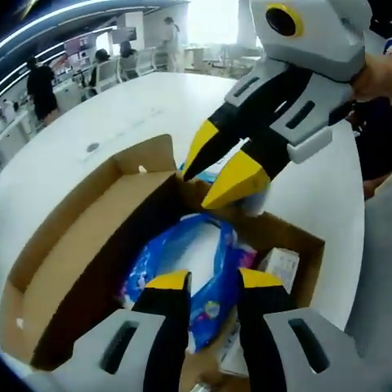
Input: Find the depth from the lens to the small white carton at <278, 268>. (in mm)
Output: approx. 122 mm
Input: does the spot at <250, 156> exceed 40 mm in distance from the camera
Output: yes
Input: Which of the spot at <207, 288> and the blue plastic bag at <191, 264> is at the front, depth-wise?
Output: the spot at <207, 288>
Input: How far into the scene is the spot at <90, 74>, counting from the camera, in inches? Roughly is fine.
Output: approx. 78 in
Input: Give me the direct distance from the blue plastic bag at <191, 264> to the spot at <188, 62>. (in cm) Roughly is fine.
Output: approx. 493 cm
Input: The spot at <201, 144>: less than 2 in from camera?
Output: no
